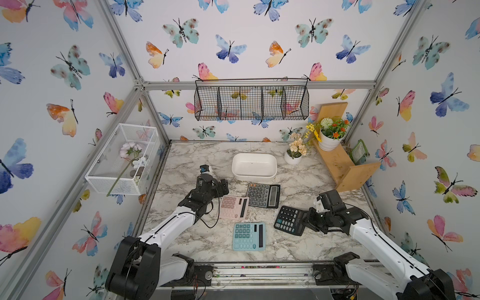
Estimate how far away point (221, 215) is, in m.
0.905
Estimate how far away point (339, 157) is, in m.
1.057
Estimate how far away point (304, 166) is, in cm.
110.7
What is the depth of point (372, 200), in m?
1.019
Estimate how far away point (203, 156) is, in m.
1.157
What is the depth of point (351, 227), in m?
0.563
